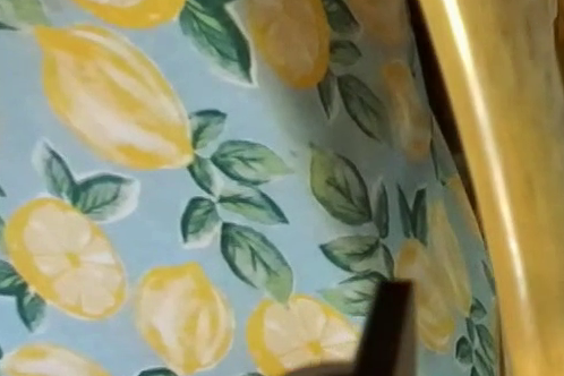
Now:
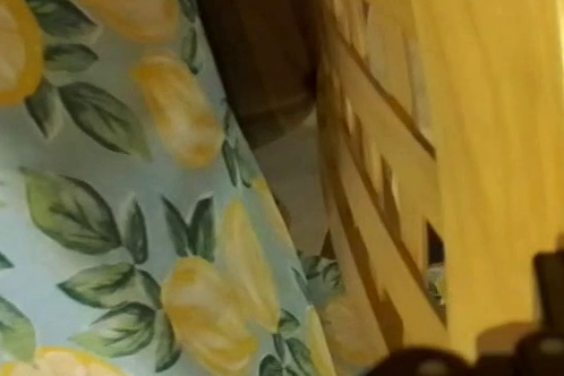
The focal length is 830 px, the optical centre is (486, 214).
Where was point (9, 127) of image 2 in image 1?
[307, 108]
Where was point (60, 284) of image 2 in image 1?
[322, 245]
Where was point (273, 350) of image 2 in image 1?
[466, 333]
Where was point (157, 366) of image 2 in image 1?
hidden
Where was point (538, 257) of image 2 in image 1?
moved
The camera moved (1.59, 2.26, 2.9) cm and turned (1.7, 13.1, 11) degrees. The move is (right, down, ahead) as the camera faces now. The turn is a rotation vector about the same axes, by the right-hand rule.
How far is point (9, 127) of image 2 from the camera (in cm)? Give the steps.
Match in image 1: (307, 108)
Lens distortion: small
Corrected for the turn = (307, 108) rotated by (-1.7, -13.1, -11) degrees = (80, 183)
Disparity in x = 80 - 9 = 71 px
Pixels from centre = 80 - 486 = -406 px
Depth = (focal length * move right - pixels from centre * move ahead) / disparity = (830 * 1.59 - (-406) * 2.9) / 71 = (1319.7 - (-1177.4)) / 71 = 2497.1 / 71 = 35.2 cm
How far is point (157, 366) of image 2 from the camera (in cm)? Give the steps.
Match in image 1: hidden, so can't triangulate
Depth: about 41.0 cm
